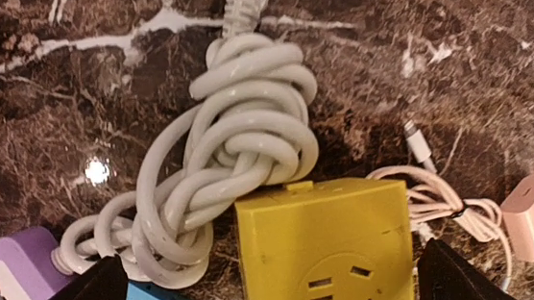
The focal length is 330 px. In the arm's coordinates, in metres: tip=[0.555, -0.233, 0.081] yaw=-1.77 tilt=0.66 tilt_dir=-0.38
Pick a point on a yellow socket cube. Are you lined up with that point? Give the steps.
Yellow socket cube: at (325, 255)
Spot straight below the gripper: (262, 277)
Gap right in the image: about 0.019 m
Gap up in the image: about 0.006 m
Image right, in the arm's axes = (cos(yaw), sin(yaw)) = (cos(-1.77), sin(-1.77)) = (-0.198, -0.980)
Image up, in the arm's axes = (-sin(yaw), cos(yaw)) = (0.980, -0.198)
Move = gap right * image right + gap up * image up = 0.019 * (-0.198, -0.980) + 0.006 * (0.980, -0.198) = (0.002, -0.020) m
Target = tip + move = (0.555, -0.233) + (0.002, -0.020) = (0.557, -0.253) m
Distance to move = sqrt(0.002^2 + (-0.020)^2) = 0.02010 m
Lined up (within 0.02 m)? 0.02010 >= 0.02, so no
